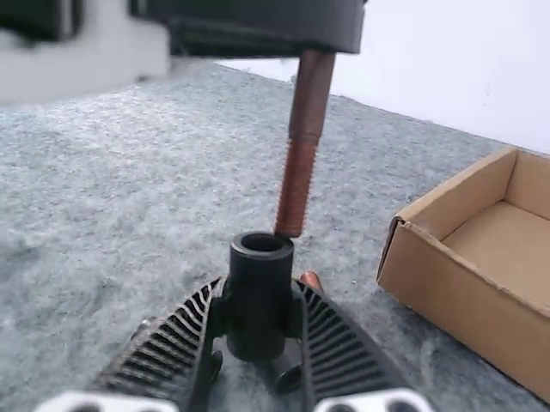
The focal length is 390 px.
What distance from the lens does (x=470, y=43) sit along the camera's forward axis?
1.230ft

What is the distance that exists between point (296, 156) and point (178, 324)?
55mm

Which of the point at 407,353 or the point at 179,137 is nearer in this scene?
the point at 407,353

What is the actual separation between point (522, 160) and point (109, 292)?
0.266m

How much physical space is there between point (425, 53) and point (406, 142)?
0.374 ft

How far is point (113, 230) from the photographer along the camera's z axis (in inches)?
9.32

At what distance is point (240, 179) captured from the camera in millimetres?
286

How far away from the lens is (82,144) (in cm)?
33.0

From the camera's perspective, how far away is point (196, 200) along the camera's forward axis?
0.867 ft

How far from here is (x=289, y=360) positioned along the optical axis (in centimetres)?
14.9

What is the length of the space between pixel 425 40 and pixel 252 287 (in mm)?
383

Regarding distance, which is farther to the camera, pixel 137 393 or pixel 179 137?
pixel 179 137

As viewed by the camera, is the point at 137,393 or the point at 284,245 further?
the point at 284,245

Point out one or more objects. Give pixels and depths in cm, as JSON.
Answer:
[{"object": "black sleeve", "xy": [259, 284], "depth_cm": 10.9}]

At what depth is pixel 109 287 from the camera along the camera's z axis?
0.634 feet

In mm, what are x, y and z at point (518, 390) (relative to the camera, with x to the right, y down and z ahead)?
(98, 74, 153)

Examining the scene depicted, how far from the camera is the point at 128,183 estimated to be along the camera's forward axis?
282 millimetres

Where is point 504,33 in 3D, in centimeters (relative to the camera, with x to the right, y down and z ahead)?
(21.1, -15.4, 35.4)
